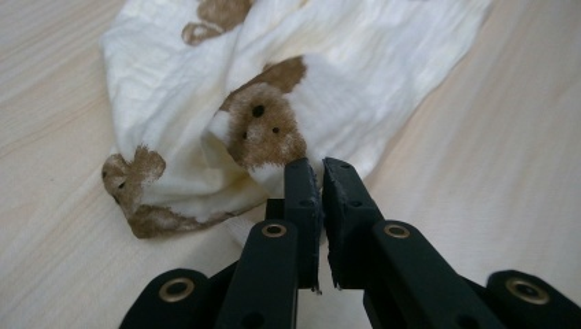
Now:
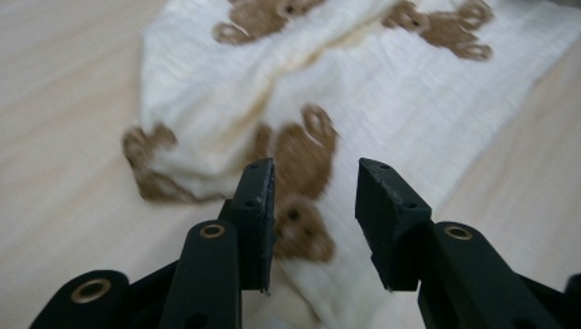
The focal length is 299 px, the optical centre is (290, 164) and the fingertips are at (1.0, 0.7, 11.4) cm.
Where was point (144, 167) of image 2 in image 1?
[133, 202]
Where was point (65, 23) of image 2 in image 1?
[9, 36]
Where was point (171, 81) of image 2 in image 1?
[145, 93]
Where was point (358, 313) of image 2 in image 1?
out of view
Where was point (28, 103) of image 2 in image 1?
out of view
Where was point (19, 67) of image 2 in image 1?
out of view
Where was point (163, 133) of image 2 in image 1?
[148, 158]
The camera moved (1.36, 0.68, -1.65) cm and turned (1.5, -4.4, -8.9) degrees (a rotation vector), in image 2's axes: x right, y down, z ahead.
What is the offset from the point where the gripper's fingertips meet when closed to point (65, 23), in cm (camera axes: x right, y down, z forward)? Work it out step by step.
Match in image 1: (9, 36)
Lens distortion: small
Corrected for the turn = (9, 36) rotated by (-1.5, 4.4, 8.9) degrees = (73, 16)
Disparity in x = 73 - 65 = 8 px, too small to triangulate
Estimated depth ≈ 18.8 cm
Right of the camera ≈ -14.4 cm
Down from the camera ≈ -9.0 cm
Offset = (right, down, depth) - fingertips = (-14.4, -9.0, 18.8) - (1.0, 0.7, 11.4) = (-15.4, -9.7, 7.4) cm
Between the fingers? no
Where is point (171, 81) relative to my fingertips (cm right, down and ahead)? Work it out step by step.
Match in image 1: (145, 93)
Lens distortion: small
Corrected for the turn = (145, 93) rotated by (-1.5, 4.4, 8.9) degrees = (185, 84)
Disparity in x = 185 - 171 = 14 px
Pixels from centre = 185 - 290 = -105 px
Depth = (focal length * move right - pixels from centre * move ahead) / disparity = (299 * 1.36 - (-105) * (-1.65)) / 14 = (406.64 - 173.25) / 14 = 233.39 / 14 = 16.7 cm
Right of the camera = (x - centre x) * depth / focal length = (171 - 290) * 16.7 / 299 = -6.6 cm
Down from the camera = (y - centre y) * depth / focal length = (81 - 164) * 16.7 / 299 = -4.6 cm
Offset = (right, down, depth) - fingertips = (-6.6, -4.6, 16.7) - (1.0, 0.7, 11.4) = (-7.6, -5.3, 5.3) cm
Between the fingers? no
